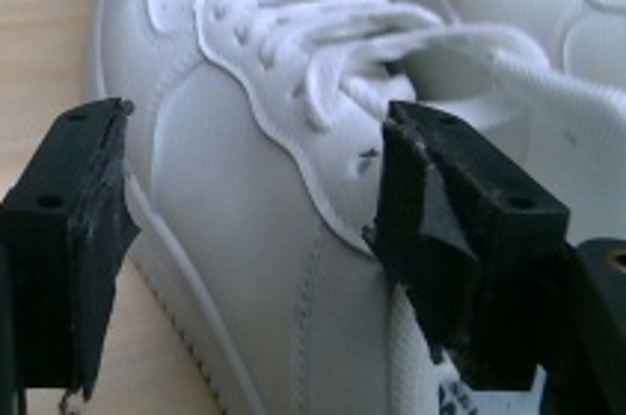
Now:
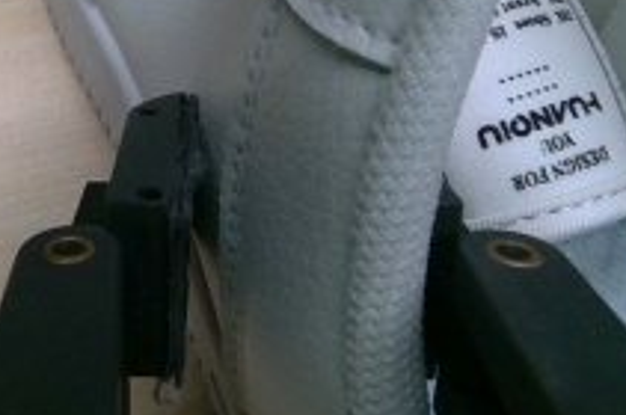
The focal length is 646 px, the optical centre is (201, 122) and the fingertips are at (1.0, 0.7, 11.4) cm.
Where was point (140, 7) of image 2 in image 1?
[203, 222]
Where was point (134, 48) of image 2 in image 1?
[203, 259]
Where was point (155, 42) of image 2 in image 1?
[221, 254]
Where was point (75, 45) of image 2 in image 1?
[143, 250]
